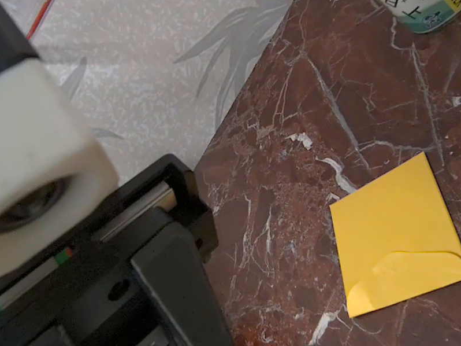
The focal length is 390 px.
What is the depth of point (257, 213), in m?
0.514
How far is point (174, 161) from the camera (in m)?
0.149
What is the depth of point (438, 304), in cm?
29.6
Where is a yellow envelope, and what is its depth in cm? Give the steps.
Location: (402, 257)
Endpoints: (370, 183), (411, 296)
Apparent size = √((411 − 370)² + (296 − 183)²) = 120 px
Physical size ≈ 10.3 cm
Distance = focal length × physical size ÷ apparent size = 390 × 10.3 ÷ 120 = 33.5 cm
